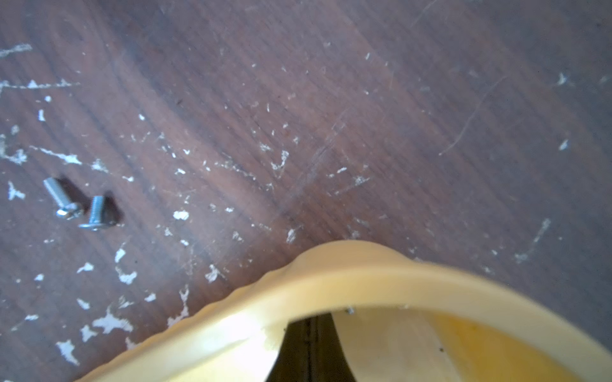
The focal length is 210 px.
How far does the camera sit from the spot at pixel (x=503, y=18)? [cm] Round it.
9 cm

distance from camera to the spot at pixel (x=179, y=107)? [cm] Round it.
10 cm

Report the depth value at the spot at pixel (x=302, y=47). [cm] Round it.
10 cm

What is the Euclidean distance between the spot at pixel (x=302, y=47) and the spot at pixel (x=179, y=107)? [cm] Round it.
6 cm

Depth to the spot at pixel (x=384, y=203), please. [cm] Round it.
10 cm

